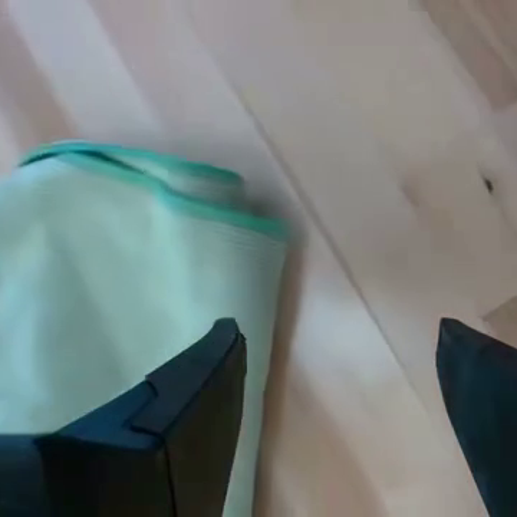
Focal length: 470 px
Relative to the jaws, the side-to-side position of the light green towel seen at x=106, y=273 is 3.9 in left.
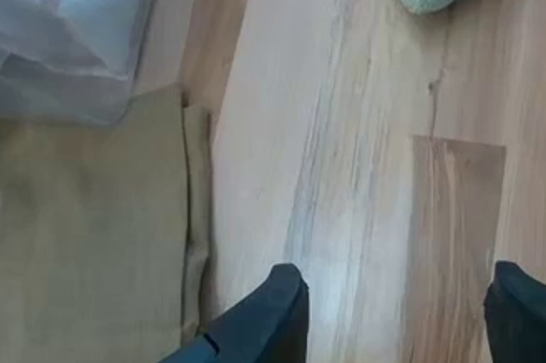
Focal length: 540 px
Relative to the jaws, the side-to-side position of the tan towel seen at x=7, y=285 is 5.9 in left.
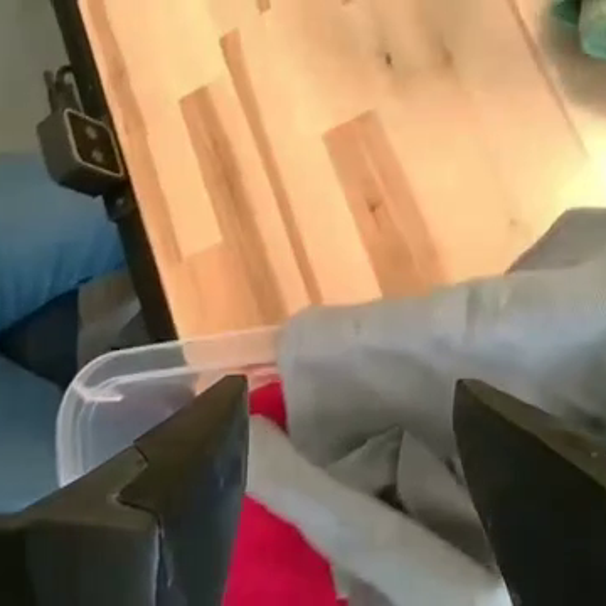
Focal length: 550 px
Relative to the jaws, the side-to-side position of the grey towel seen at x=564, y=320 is 2.6 in right.
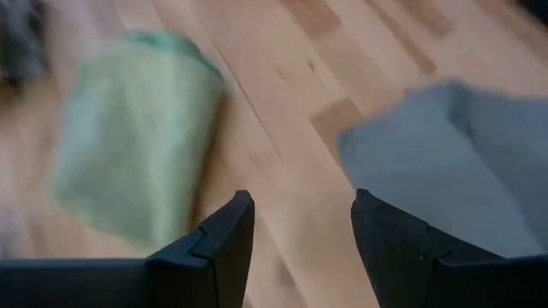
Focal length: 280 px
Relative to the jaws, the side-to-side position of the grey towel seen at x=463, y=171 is 5.0 in right.
